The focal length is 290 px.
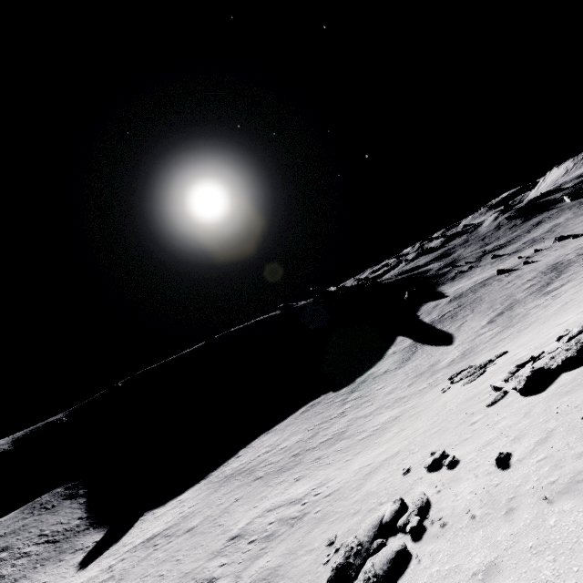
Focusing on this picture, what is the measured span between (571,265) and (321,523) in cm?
4355

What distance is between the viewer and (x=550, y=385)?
9.73 m

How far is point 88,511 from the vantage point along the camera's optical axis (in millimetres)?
44844

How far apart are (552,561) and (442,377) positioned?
2508 centimetres

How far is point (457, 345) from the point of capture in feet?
114

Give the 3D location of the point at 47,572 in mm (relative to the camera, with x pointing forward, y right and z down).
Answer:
(32562, -27220, 31392)

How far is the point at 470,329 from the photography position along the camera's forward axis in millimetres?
37344

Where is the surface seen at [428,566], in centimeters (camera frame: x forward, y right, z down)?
(680, 320, 640)

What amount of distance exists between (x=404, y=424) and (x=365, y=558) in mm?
14284

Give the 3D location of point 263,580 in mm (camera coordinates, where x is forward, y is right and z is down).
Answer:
(13008, -1240, 12906)

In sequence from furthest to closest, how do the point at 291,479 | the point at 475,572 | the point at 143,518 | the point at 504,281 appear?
the point at 504,281, the point at 143,518, the point at 291,479, the point at 475,572

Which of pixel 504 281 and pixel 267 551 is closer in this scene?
pixel 267 551

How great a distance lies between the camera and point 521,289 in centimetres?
3969

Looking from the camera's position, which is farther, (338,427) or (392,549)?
(338,427)

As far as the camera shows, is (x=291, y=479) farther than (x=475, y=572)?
Yes

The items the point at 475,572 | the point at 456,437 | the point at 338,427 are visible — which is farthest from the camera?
the point at 338,427

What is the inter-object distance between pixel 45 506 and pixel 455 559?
70.5 meters

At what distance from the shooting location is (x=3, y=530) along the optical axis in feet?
150

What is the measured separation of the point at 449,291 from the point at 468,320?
2743 cm

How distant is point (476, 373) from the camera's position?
20656 mm

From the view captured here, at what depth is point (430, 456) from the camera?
11523mm

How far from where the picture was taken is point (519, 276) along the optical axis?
46188 mm

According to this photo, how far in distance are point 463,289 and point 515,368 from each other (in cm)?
5227
